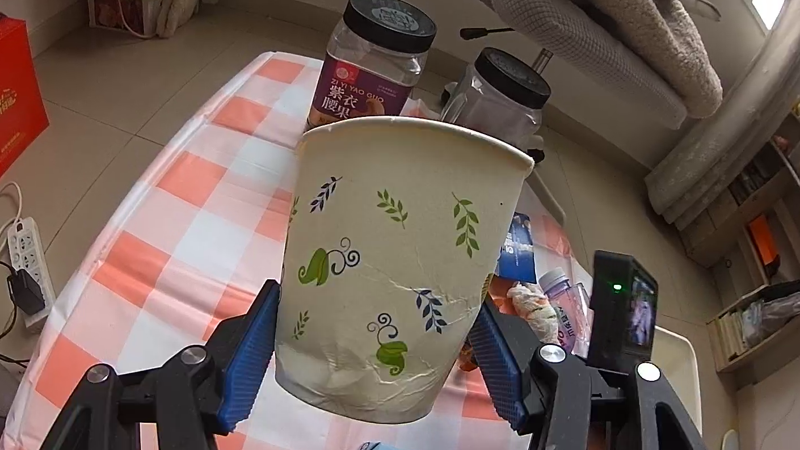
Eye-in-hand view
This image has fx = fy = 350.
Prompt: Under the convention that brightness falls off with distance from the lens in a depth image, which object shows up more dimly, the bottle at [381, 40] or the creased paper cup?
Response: the bottle

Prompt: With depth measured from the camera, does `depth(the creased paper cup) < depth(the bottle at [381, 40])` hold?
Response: yes

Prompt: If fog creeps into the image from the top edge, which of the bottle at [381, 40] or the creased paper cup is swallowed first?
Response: the bottle

